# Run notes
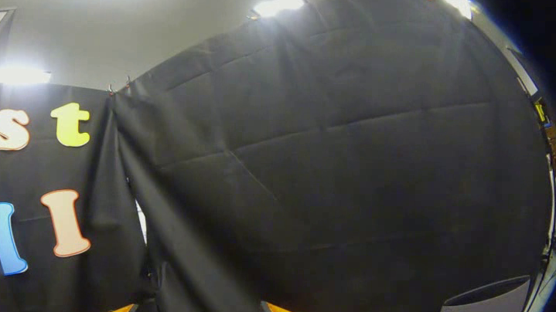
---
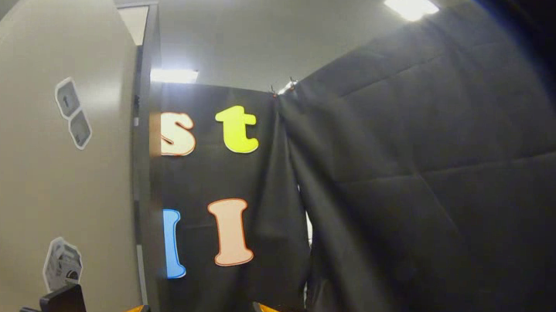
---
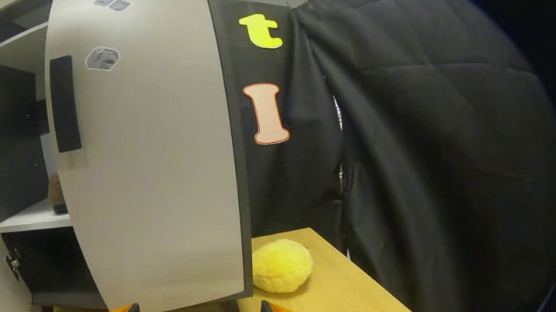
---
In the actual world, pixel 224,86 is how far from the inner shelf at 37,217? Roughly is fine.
0.43 m.

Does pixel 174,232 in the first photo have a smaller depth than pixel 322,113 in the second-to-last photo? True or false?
True.

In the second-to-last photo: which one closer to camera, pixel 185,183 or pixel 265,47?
Pixel 185,183.

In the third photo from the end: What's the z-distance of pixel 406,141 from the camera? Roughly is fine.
0.55 m.

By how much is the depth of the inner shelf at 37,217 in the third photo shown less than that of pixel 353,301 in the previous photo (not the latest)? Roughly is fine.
0.38 m.

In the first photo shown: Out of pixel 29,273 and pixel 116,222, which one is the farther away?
Pixel 116,222.

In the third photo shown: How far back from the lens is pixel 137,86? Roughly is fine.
0.28 m.

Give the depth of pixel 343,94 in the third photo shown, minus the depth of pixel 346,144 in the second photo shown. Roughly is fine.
0.13 m.

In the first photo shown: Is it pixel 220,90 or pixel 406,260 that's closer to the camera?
Pixel 406,260.

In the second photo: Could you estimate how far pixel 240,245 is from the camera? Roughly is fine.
0.87 m.

